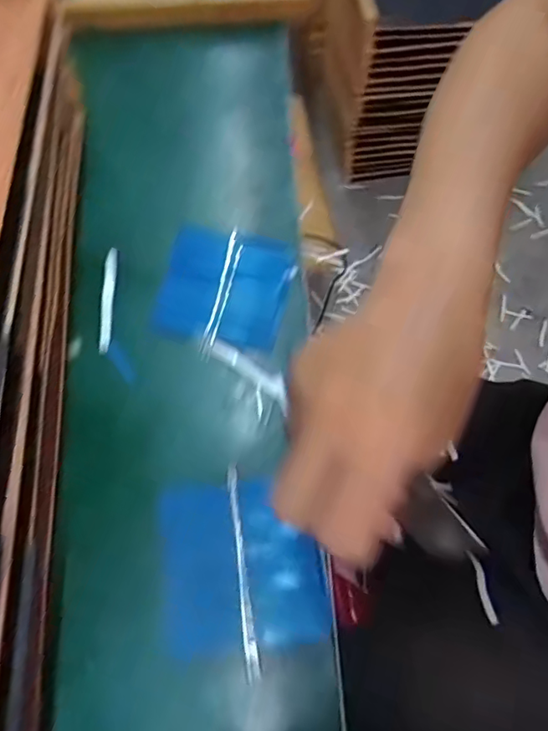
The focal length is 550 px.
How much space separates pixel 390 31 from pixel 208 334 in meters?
0.89

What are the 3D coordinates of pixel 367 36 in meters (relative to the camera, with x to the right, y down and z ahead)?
(0.172, -0.604, 0.965)

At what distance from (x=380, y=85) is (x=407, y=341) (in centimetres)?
101.3

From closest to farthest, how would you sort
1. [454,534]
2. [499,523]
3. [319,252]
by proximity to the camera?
[454,534] < [499,523] < [319,252]

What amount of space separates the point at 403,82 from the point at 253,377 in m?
0.96

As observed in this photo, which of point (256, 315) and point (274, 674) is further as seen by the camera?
point (256, 315)

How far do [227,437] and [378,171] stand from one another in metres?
1.13

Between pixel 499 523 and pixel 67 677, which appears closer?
pixel 67 677

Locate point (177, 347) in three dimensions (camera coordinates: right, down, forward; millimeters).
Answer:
(-56, -11, 318)

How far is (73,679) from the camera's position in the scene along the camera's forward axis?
251 mm

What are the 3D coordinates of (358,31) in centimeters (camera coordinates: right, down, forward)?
(15.5, -61.4, 96.7)

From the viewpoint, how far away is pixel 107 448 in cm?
28.8

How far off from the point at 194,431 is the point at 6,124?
0.17 m

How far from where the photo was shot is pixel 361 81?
1049mm

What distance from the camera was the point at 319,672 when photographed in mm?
256

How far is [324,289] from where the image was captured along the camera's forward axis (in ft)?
3.71

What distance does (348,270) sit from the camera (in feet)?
3.95

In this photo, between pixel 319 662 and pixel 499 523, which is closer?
pixel 319 662

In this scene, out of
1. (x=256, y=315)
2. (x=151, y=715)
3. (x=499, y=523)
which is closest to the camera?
(x=151, y=715)

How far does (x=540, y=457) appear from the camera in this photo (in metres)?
0.34

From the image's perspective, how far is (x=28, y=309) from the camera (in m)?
0.26

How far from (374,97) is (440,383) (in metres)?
1.05

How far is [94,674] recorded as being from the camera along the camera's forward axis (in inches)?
9.90
